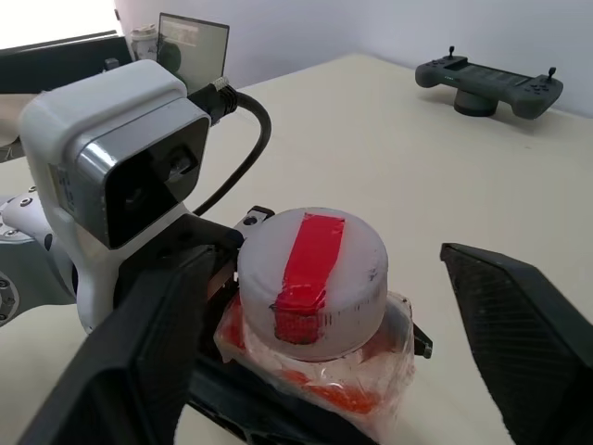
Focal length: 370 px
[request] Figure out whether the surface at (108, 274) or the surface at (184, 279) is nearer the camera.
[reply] The surface at (184, 279).
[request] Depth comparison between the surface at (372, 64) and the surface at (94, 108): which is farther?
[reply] The surface at (372, 64).
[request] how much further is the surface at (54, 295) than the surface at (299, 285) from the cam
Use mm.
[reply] Around 100 mm.
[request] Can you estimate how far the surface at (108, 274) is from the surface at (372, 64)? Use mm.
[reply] Around 770 mm.
